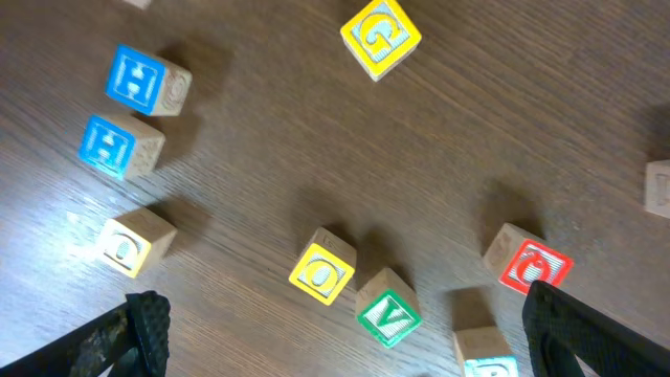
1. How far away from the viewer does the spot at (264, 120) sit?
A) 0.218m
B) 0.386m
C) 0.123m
A
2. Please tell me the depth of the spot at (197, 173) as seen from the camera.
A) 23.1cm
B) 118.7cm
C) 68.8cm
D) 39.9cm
A
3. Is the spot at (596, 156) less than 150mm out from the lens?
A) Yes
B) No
B
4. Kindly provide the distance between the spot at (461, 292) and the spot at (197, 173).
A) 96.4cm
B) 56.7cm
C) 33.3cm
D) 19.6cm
D
